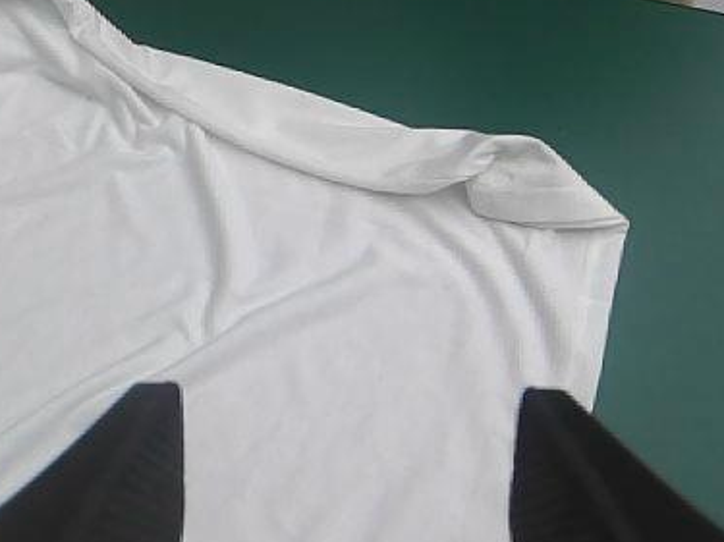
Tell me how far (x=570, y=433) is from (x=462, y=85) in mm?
564

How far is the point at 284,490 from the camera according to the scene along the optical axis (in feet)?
1.64

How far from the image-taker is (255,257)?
56.8cm

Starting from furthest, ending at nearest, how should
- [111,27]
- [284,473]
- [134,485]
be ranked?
1. [111,27]
2. [284,473]
3. [134,485]

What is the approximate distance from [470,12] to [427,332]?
10.47 inches

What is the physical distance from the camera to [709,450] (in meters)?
0.52

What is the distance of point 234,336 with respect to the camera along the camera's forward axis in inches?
21.09

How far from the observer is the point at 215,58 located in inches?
26.00

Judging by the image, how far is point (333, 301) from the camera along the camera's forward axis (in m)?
0.55

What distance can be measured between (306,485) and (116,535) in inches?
16.49

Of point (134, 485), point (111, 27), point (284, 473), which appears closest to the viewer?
point (134, 485)

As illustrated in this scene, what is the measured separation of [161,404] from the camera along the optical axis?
111 mm

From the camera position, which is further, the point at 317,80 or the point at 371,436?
the point at 317,80

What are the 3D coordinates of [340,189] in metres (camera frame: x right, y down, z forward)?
(-0.013, -0.051, 0.595)

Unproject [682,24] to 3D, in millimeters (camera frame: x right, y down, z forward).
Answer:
(230, -178, 682)

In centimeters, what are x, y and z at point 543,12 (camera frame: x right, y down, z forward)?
(13.2, -18.8, 68.7)

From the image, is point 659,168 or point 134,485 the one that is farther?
point 659,168

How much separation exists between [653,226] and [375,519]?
25.0 cm

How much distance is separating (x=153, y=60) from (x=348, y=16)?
146 millimetres

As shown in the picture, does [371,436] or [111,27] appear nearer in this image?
[371,436]

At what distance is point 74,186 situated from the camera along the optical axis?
23.45 inches

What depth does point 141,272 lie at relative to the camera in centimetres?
56.2

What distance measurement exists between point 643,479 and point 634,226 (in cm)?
51.5
